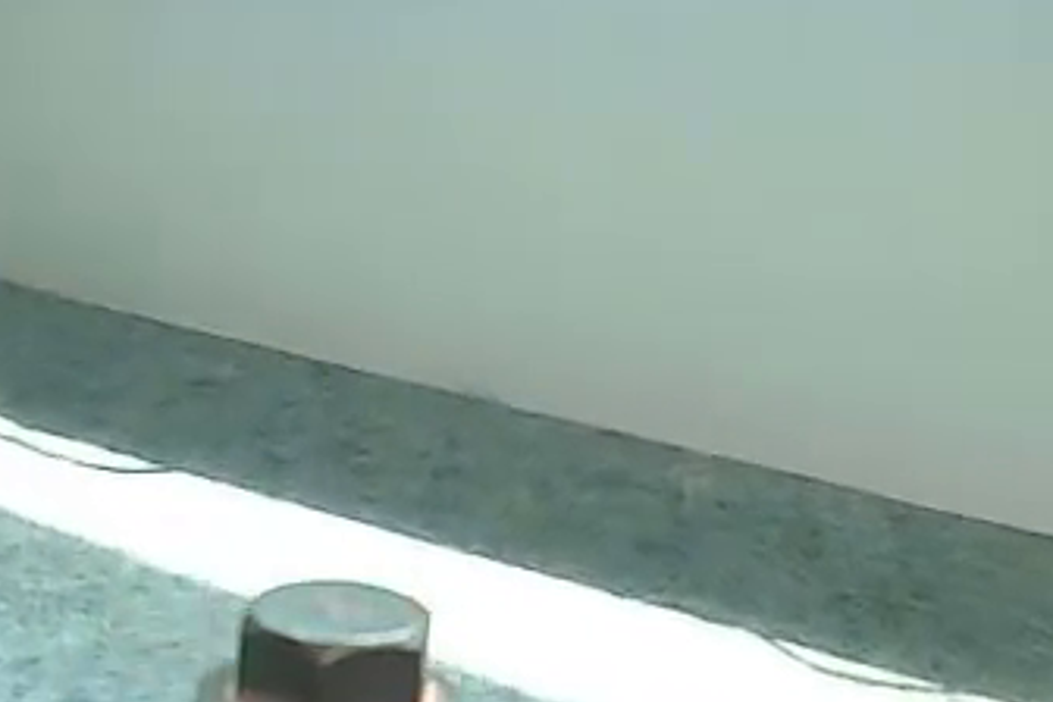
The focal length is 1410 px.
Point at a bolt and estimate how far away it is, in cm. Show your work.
Location: (336, 662)
Edges: (239, 651), (427, 651)
Size in the image = 427 - 239 = 188 px
True size ~ 1.4 cm
Distance from the camera = focal length * true size / size in the image = 1410 * 1.4 / 188 = 10.5 cm
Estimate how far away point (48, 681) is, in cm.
35.3
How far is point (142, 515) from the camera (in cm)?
42.5
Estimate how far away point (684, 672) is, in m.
0.374
